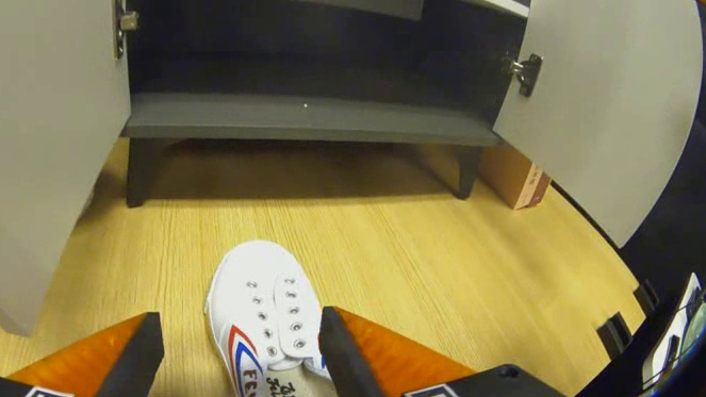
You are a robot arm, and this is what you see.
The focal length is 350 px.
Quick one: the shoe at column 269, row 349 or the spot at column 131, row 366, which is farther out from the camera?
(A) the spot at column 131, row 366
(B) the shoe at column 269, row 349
(B)

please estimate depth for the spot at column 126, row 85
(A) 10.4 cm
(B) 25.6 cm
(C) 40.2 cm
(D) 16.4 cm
(B)

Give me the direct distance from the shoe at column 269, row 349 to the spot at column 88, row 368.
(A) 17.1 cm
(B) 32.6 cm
(A)

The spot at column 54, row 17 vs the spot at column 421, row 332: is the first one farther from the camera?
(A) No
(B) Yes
(A)

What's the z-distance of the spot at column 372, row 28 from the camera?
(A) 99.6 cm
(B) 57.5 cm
(B)

